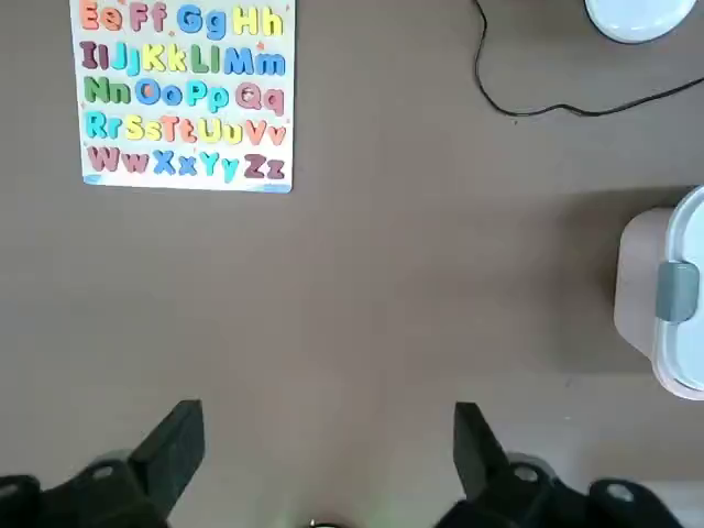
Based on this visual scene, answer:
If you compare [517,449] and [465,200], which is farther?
[517,449]

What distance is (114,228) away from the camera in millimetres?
621

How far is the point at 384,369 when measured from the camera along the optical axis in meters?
0.654

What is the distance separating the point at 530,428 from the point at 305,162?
534mm

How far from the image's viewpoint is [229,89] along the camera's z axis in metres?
0.571

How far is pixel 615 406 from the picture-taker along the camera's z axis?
25.81 inches

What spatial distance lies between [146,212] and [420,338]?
0.442 metres

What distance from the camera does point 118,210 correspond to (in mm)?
615

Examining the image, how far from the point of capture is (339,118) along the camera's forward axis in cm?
57.9

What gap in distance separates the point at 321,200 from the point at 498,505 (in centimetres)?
54.4

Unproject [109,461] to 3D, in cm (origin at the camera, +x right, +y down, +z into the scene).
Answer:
(-5.7, 4.5, 9.9)

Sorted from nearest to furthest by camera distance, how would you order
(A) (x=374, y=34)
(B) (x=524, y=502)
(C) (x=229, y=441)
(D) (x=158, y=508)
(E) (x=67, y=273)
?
(B) (x=524, y=502)
(D) (x=158, y=508)
(A) (x=374, y=34)
(E) (x=67, y=273)
(C) (x=229, y=441)

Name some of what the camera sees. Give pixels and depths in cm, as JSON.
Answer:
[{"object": "bin", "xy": [638, 287], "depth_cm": 53.4}]

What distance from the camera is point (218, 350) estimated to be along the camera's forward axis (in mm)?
657

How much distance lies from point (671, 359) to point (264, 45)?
0.629 meters

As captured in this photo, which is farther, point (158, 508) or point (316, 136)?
point (316, 136)

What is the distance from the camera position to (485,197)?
595mm

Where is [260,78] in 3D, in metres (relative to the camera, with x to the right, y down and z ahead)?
(-0.125, -0.256, 0.567)
